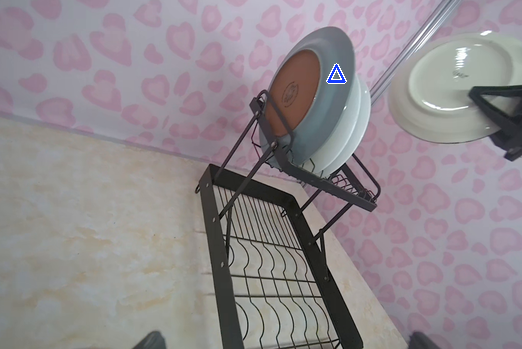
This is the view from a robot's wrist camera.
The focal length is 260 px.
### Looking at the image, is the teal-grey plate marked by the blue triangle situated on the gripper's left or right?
Right

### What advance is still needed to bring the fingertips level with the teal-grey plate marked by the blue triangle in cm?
Around 32.9 cm

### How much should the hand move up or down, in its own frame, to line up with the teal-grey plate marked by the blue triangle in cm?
7.3 cm up

